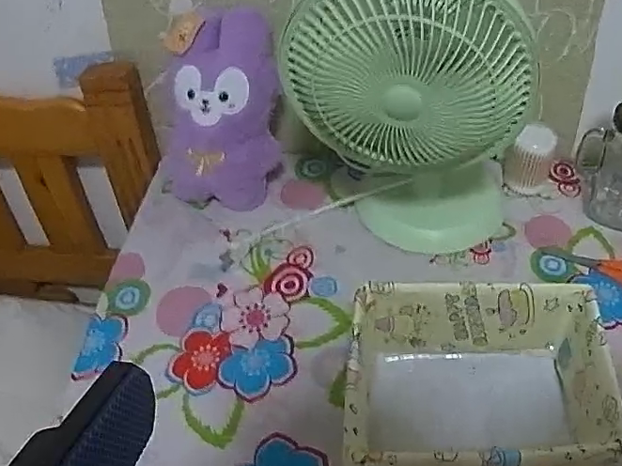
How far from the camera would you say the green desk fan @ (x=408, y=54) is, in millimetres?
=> 418 mm.
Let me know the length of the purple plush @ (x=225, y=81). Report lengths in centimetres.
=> 22.2 cm.
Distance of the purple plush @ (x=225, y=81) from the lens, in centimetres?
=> 59.6 cm.
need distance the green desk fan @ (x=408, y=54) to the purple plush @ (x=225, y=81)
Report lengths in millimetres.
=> 263 mm.
